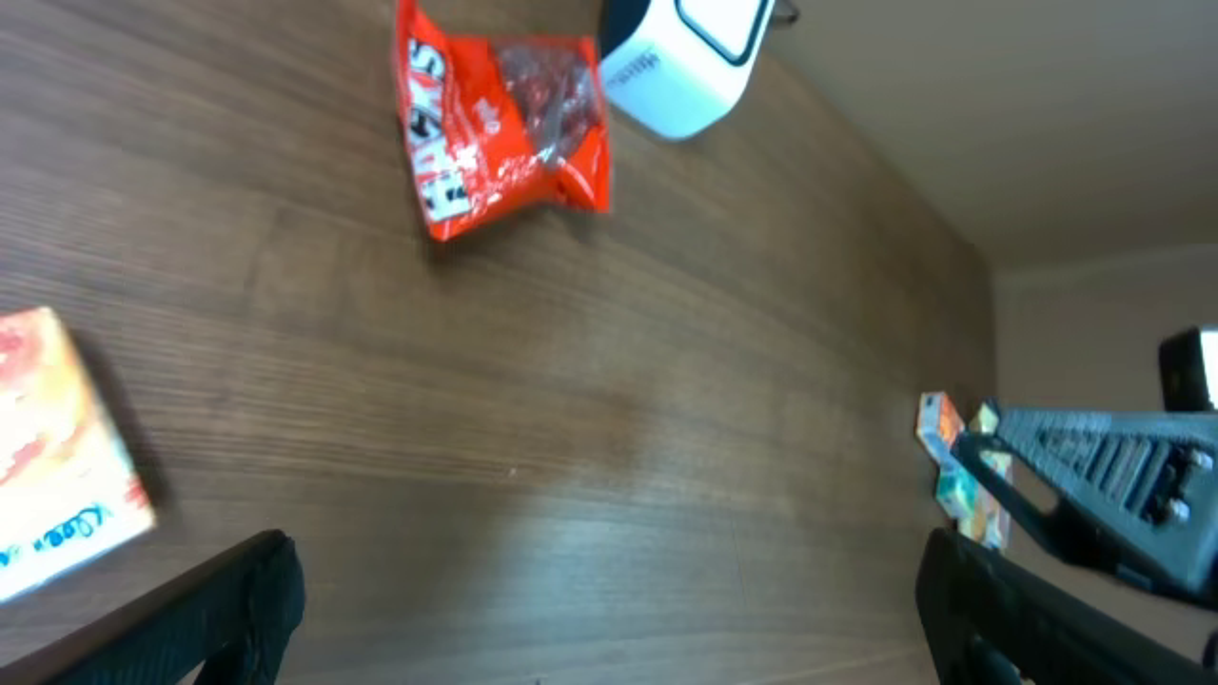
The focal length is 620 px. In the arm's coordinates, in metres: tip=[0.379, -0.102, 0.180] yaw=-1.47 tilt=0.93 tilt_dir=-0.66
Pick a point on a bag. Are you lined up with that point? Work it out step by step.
Bag: at (501, 97)
Spot straight below the gripper: (266, 488)
Gap right in the picture ~ 0.064 m
Gap up in the picture ~ 0.166 m
Picture right, in the arm's axes = (cos(yaw), sin(yaw)) = (cos(-1.47), sin(-1.47)) = (0.101, -0.995)
Picture up, in the arm's axes = (-sin(yaw), cos(yaw)) = (0.995, 0.101)
Move = gap right * picture right + gap up * picture up = 0.064 * (0.101, -0.995) + 0.166 * (0.995, 0.101) = (0.172, -0.047) m
New position = tip + move = (0.379, -0.102) + (0.172, -0.047) = (0.551, -0.149) m
Length of the move = sqrt(0.172**2 + (-0.047)**2) = 0.178 m
Lined up (within 0.02 m)? 0.178 >= 0.02, so no
